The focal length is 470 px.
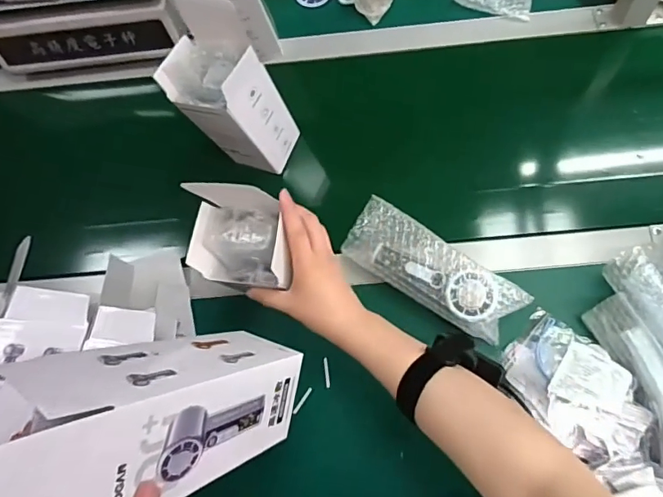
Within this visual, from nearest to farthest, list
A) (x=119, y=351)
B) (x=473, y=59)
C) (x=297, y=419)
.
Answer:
(x=119, y=351)
(x=297, y=419)
(x=473, y=59)

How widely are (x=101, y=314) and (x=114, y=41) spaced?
429 mm

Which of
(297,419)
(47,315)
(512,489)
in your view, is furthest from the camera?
(297,419)

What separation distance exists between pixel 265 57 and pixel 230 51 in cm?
22.6

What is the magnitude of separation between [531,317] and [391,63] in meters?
0.452

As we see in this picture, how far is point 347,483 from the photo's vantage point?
0.559 meters

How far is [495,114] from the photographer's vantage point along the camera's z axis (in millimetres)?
752

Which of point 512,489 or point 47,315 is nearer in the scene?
point 512,489

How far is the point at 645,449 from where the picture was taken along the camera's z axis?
0.470m

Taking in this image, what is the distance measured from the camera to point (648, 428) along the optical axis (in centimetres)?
47.2

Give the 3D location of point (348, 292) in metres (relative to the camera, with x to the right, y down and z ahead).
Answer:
(0.021, 0.039, 0.466)

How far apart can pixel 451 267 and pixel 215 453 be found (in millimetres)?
291

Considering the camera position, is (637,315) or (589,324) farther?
(589,324)

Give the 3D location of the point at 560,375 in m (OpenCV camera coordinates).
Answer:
(0.248, 0.135, 0.491)

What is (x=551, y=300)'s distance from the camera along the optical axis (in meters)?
0.552

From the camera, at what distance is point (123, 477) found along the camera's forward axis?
0.296 m

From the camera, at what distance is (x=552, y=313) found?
552 mm

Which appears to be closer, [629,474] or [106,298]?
[629,474]

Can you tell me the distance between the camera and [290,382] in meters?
0.413

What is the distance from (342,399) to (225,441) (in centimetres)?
24.3

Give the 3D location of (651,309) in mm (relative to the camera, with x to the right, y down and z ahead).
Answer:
(338, 64, 458)

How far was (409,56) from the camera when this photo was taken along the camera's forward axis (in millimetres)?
726

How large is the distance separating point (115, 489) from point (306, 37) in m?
0.619
